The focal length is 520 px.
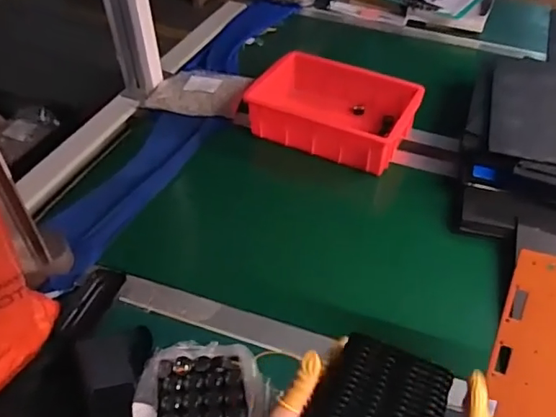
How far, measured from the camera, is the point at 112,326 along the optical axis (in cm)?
68.3

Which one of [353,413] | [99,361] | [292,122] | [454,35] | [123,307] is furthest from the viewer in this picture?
[454,35]

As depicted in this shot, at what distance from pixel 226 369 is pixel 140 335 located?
0.125 metres

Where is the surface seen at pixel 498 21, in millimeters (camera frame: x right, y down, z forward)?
(977, -822, 2251)

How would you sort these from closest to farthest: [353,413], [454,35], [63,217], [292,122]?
1. [353,413]
2. [63,217]
3. [292,122]
4. [454,35]

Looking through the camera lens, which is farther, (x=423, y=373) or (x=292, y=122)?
(x=292, y=122)

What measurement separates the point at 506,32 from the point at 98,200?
193.4 centimetres

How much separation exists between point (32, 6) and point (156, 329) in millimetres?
1619

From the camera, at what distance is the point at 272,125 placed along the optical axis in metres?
0.967

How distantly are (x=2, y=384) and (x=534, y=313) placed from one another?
1.943 ft

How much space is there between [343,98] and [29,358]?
0.725 metres

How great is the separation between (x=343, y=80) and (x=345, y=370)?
734mm

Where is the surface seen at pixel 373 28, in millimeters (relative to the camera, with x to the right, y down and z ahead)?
(254, -469, 1363)

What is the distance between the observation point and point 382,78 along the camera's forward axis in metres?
1.044

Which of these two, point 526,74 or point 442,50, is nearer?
point 526,74

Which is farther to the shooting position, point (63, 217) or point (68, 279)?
point (63, 217)

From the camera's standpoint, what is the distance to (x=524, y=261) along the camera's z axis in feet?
1.655

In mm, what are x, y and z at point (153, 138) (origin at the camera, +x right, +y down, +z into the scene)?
(-226, -129, 1004)

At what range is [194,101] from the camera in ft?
3.439

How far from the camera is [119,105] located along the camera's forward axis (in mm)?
1055

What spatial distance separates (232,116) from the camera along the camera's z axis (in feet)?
3.388

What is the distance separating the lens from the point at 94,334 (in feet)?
2.208

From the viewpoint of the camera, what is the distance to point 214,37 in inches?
50.49
